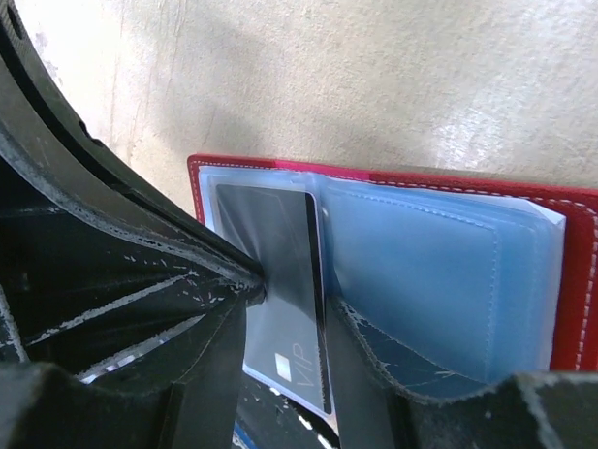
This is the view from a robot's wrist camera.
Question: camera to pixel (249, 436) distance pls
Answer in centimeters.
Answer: ~23.8 centimeters

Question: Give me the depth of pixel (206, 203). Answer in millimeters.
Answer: ~187 millimeters

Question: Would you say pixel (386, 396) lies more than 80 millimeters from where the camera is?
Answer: no

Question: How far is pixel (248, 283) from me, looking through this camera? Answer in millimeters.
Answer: ~151 millimeters

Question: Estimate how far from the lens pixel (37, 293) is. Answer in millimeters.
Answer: ~111 millimeters

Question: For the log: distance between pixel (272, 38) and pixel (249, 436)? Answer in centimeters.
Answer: ~21.0 centimeters

